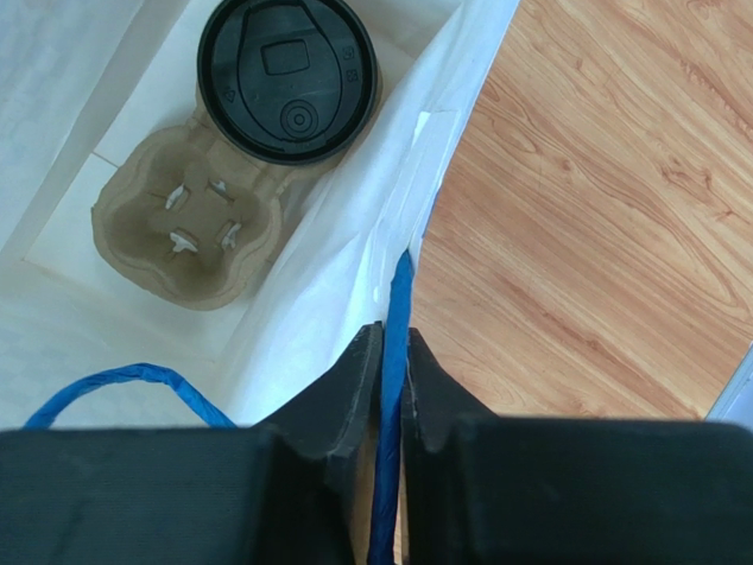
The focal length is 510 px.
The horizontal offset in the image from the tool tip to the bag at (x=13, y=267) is 249 millimeters to the left.
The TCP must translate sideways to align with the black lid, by 57 millimeters to the left.
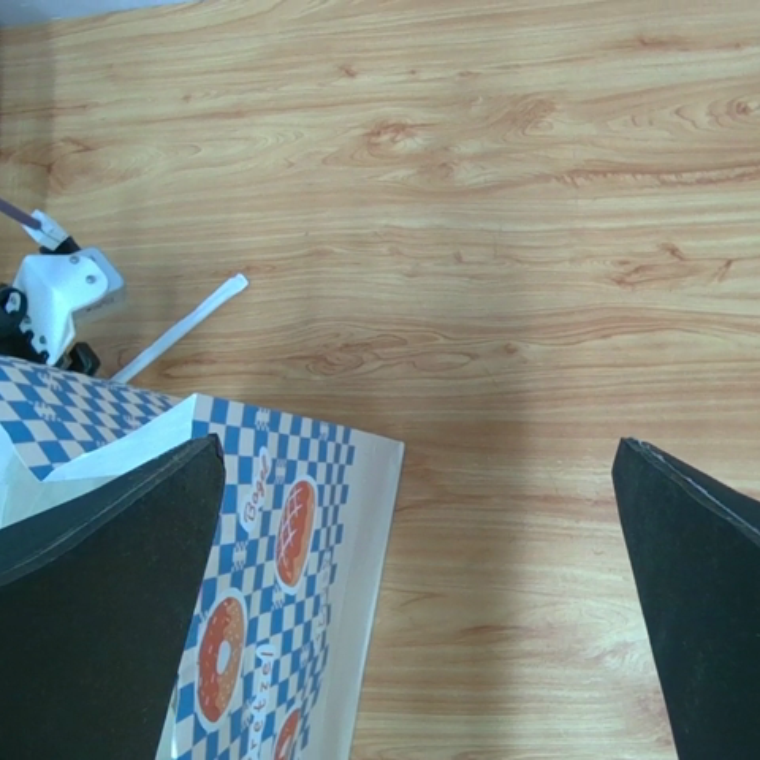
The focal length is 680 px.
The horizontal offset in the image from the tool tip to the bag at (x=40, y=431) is 159 millimeters to the left.
